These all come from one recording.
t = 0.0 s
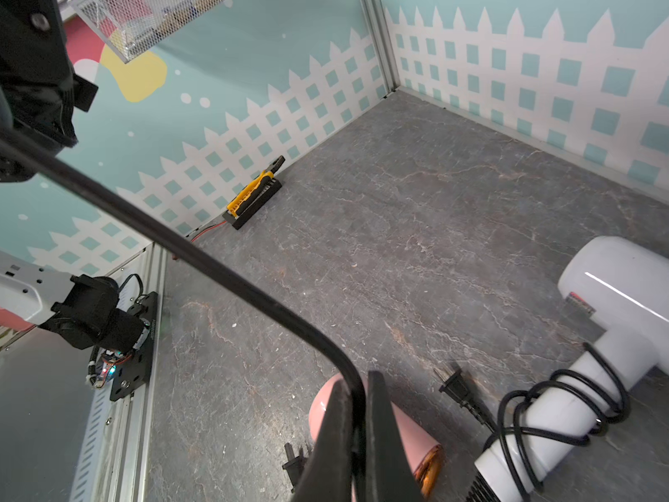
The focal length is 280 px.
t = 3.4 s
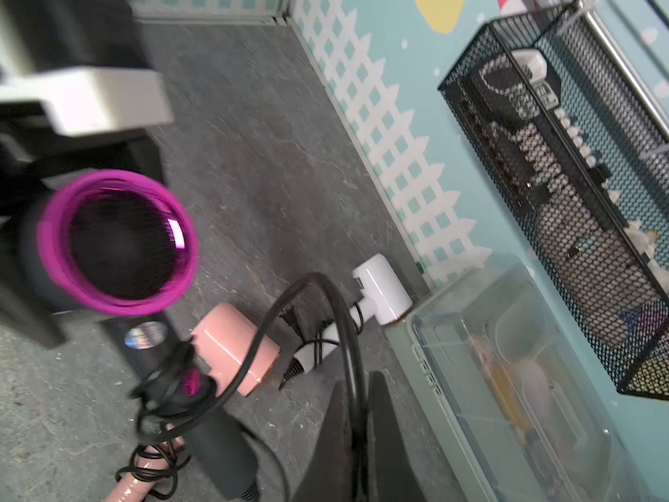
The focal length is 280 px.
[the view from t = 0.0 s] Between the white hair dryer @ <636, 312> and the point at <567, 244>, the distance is 12.5 cm.
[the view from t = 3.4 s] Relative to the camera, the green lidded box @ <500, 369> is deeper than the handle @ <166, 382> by 18.4 cm.
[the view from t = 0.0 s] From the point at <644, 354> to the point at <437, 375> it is 16.9 cm.
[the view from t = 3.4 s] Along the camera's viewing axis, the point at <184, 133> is 52.2 cm out.
